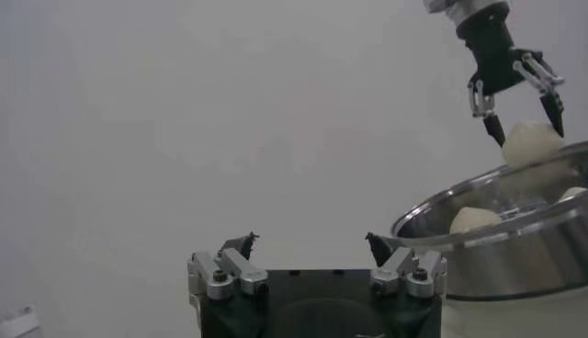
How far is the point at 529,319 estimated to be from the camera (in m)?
0.286

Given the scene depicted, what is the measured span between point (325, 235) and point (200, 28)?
1.691 feet

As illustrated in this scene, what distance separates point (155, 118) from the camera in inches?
24.42

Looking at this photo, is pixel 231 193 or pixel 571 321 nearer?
pixel 571 321

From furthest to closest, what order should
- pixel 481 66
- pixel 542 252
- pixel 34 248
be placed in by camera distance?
pixel 34 248
pixel 481 66
pixel 542 252

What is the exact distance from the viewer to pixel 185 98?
0.629m

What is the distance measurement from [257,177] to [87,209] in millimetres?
344

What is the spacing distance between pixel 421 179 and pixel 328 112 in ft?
0.848

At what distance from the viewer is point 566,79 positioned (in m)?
0.766

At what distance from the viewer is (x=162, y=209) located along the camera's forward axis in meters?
0.616

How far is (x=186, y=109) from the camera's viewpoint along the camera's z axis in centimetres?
62.8

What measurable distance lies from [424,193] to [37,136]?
32.14 inches

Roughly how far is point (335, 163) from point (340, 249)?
0.604 feet

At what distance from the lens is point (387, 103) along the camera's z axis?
0.688 metres

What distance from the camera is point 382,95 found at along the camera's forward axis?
68.8 centimetres

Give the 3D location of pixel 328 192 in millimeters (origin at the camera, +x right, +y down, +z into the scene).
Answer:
(71, 48, 655)

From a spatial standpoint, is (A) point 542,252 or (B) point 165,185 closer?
(A) point 542,252

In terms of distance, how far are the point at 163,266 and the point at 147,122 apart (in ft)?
0.971

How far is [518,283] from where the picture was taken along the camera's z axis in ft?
0.926

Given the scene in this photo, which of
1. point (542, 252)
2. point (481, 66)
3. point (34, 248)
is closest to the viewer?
point (542, 252)

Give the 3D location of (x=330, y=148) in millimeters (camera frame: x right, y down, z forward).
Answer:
(76, -48, 661)

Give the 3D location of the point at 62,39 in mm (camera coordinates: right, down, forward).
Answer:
(-472, -263, 604)
